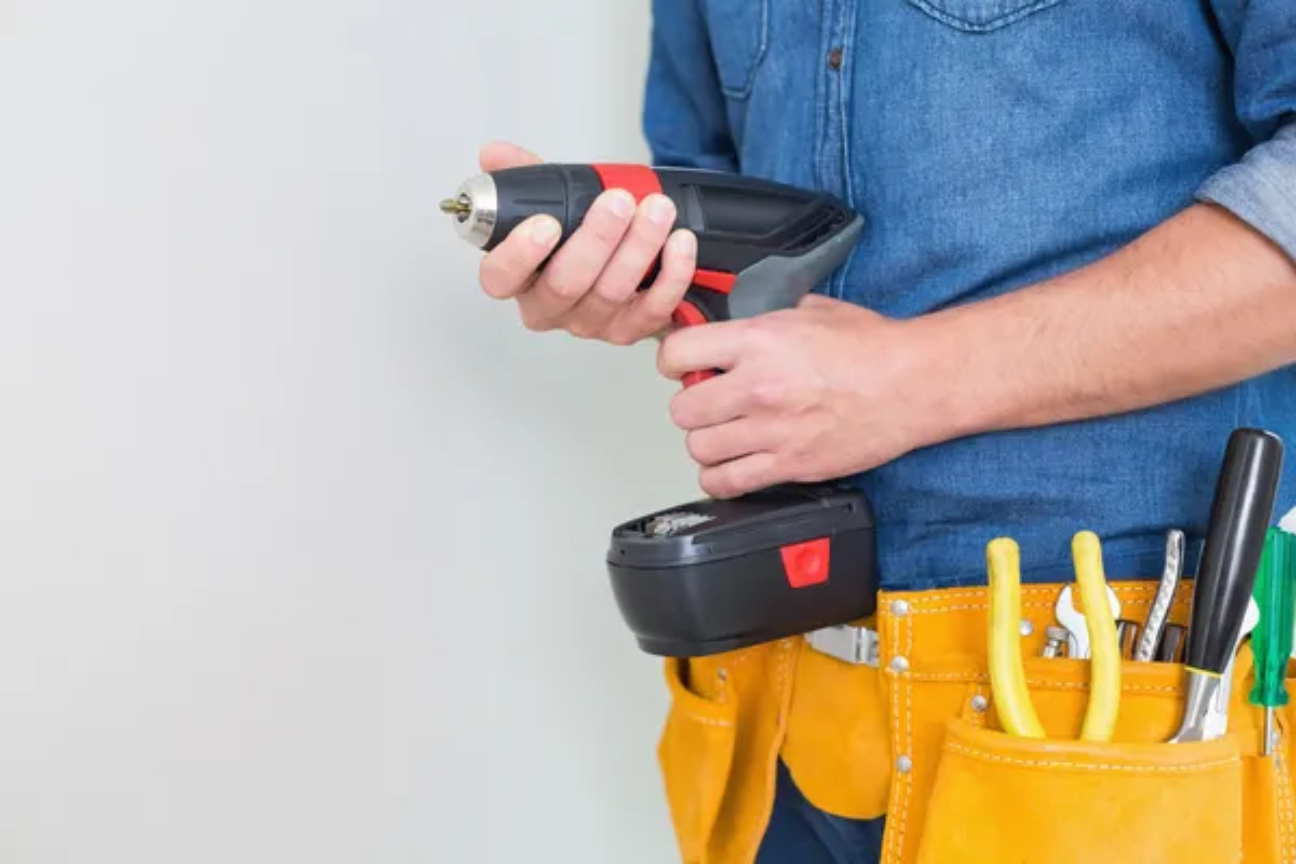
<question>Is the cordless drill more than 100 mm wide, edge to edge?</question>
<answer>yes</answer>
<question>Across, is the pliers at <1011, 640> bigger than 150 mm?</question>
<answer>no</answer>
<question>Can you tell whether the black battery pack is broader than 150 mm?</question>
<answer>no</answer>
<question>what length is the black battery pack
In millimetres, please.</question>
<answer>roughly 129 mm</answer>
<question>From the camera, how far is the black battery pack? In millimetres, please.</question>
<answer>roughly 956 mm</answer>
